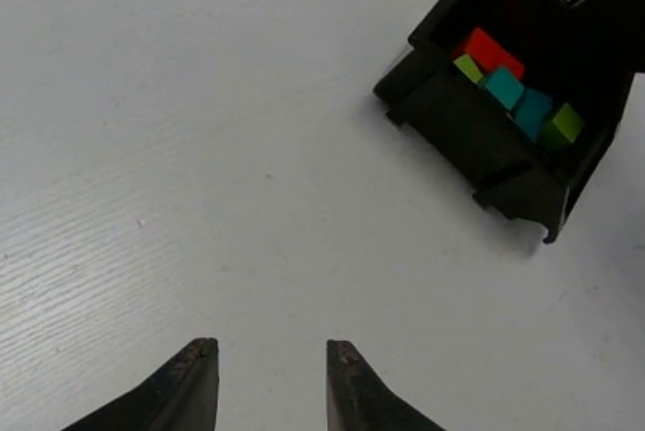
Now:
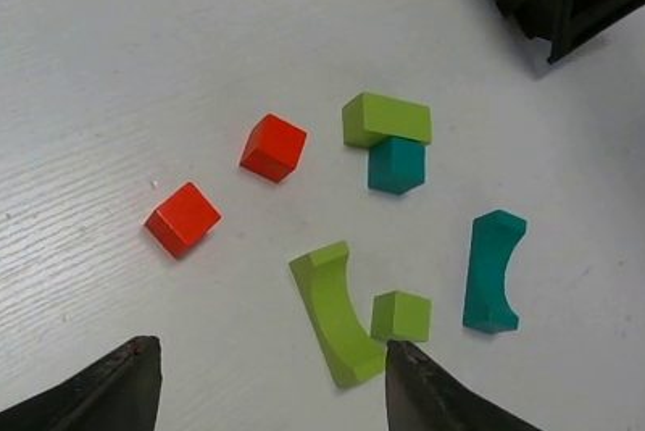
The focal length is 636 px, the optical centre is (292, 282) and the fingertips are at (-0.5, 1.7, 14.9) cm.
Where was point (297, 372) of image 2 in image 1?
[280, 397]
